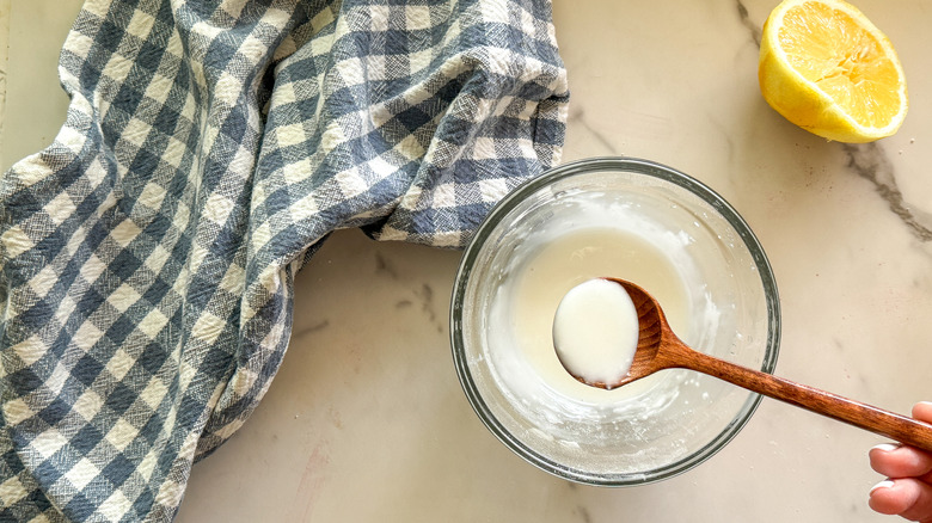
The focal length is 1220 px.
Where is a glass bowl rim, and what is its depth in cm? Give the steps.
Location: (643, 171)
Opposite edges: (555, 474), (669, 168)
Span in pixels = sqrt((669 - 555)^2 + (474 - 168)^2) = 327 px
True span: about 13.9 cm
Distance from the camera = focal length * true span / span in pixels = 1220 * 13.9 / 327 = 51.9 cm
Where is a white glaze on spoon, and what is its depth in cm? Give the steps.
Location: (596, 332)
Opposite edges: (595, 278), (598, 382)
Span in pixels = sqrt((598 - 595)^2 + (382 - 278)^2) = 104 px
True span: about 4.4 cm
Distance from the camera = focal length * true span / span in pixels = 1220 * 4.4 / 104 = 51.6 cm
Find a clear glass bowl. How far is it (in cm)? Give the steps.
Location: (647, 408)
Opposite edges: (546, 471), (687, 177)
Span in pixels = sqrt((687 - 546)^2 + (471 - 177)^2) = 326 px
True span: about 14.5 cm
Distance from the camera = focal length * true span / span in pixels = 1220 * 14.5 / 326 = 54.3 cm
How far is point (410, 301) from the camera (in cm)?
58.9
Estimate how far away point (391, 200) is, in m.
0.546
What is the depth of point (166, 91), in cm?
57.9
